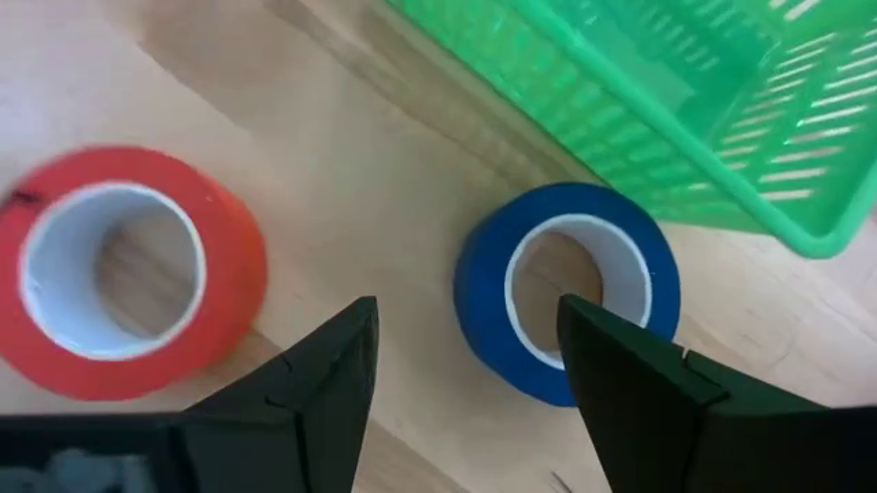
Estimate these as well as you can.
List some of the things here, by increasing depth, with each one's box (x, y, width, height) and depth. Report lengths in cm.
- red tape roll: [0, 147, 267, 253], 10.3 cm
- blue tape roll: [454, 184, 227, 223], 13.1 cm
- green plastic basket: [389, 0, 488, 257], 15.1 cm

